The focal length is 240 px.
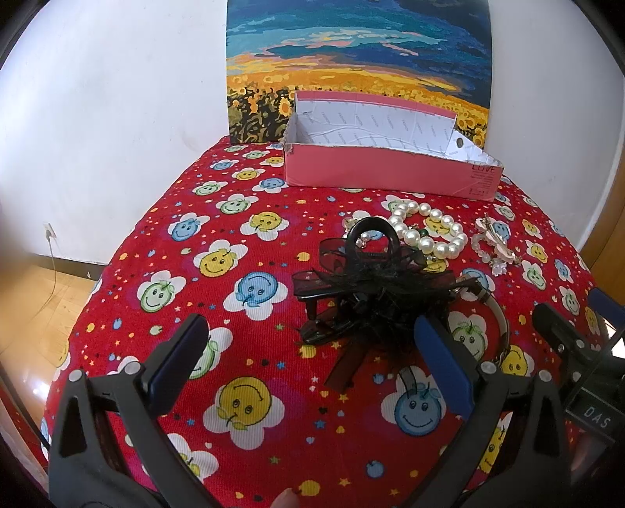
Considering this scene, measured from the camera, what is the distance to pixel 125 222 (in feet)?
1.888

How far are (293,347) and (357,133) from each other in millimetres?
348

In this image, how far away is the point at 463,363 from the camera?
0.064m

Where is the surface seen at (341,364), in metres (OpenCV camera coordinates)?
(0.017, 0.060, 0.113)

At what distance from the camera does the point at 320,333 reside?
121mm

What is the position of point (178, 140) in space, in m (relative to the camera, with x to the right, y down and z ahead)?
(-0.285, -0.237, 0.431)

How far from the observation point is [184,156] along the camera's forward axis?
1.493 feet

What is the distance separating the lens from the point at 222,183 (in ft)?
0.853

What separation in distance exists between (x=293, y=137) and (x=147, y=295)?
26.6cm

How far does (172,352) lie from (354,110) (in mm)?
379

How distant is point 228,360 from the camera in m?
0.114

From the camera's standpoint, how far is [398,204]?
0.210 meters

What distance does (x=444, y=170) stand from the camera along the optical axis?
0.220 meters

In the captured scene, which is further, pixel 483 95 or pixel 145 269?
pixel 483 95

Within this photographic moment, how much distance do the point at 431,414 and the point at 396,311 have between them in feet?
0.196

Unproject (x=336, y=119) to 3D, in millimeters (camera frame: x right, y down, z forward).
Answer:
(44, -206, 339)

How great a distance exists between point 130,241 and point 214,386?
0.541 feet

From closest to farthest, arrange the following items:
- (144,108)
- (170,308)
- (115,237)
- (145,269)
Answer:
(170,308) < (145,269) < (144,108) < (115,237)

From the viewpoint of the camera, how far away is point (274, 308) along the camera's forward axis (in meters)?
0.140

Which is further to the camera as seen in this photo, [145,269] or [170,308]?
[145,269]

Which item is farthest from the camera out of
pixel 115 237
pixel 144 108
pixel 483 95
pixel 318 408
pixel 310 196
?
pixel 115 237

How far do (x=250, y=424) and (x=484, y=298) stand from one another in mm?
166

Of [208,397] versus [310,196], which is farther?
[310,196]
